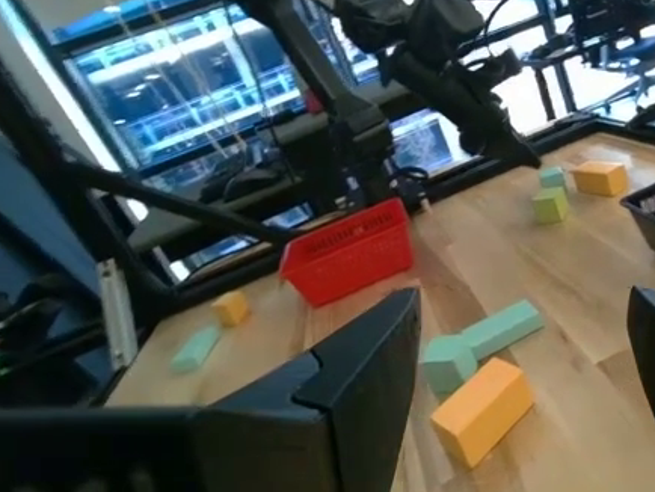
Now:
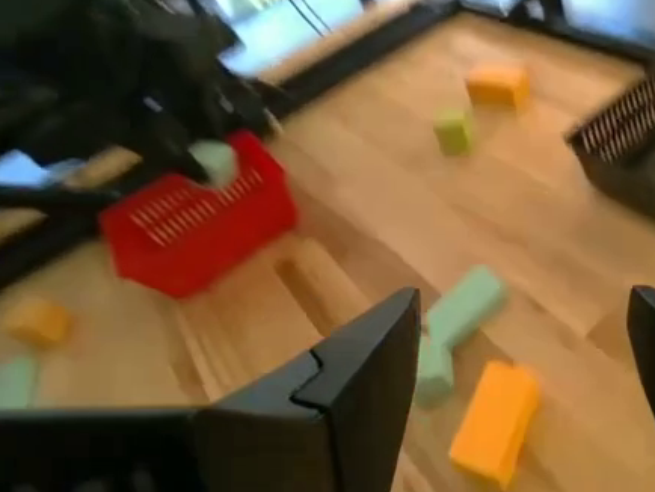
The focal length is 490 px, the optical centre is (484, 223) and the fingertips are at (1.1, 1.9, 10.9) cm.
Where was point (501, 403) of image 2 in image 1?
[488, 386]
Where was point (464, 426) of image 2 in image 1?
[449, 400]
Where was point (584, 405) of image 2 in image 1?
[571, 417]
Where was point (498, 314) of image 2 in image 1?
[529, 338]
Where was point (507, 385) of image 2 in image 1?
[499, 374]
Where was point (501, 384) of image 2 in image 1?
[494, 372]
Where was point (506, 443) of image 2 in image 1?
[476, 412]
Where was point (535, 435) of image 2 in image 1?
[518, 434]
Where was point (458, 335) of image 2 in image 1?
[485, 345]
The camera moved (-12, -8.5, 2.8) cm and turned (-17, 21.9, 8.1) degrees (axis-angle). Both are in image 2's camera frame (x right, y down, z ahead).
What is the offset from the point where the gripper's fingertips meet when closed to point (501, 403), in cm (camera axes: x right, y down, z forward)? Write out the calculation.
Same point in image 1: (488, 386)
Lens distortion: small
Corrected for the turn = (488, 386) rotated by (17, -21.9, -8.1) degrees = (310, 251)
Shift in x = 310 - 501 = -191 px
Pixels from centre = 310 - 484 = -174 px
Depth = (focal length * move right - pixels from centre * move ahead) / shift = (490 * (-12) - (-174) * 2.8) / (-191) = (-5880 - (-487.2)) / (-191) = -5392.8 / (-191) = 28.2 cm
Right of the camera = (x - centre x) * depth / focal length = (501 - 484) * 28.2 / 490 = 1.0 cm
Down from the camera = (y - centre y) * depth / focal length = (403 - 223) * 28.2 / 490 = 10.4 cm
From the fingertips = (right, down, depth) - fingertips = (1.0, 10.4, 28.2) - (1.1, 1.9, 10.9) = (-0.1, 8.5, 17.3) cm
Between the fingers? no
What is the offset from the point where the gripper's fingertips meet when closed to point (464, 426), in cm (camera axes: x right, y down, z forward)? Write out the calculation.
Same point in image 1: (449, 400)
Lens distortion: small
Corrected for the turn = (449, 400) rotated by (17, -21.9, -8.1) degrees = (271, 272)
Shift in x = 271 - 464 = -193 px
Pixels from centre = 271 - 484 = -213 px
Depth = (focal length * move right - pixels from centre * move ahead) / shift = (490 * (-12) - (-213) * 2.8) / (-193) = (-5880 - (-596.4)) / (-193) = -5283.6 / (-193) = 27.4 cm
Right of the camera = (x - centre x) * depth / focal length = (464 - 484) * 27.4 / 490 = -1.1 cm
Down from the camera = (y - centre y) * depth / focal length = (426 - 223) * 27.4 / 490 = 11.4 cm
From the fingertips = (right, down, depth) - fingertips = (-1.1, 11.4, 27.4) - (1.1, 1.9, 10.9) = (-2.2, 9.5, 16.5) cm
Between the fingers? no
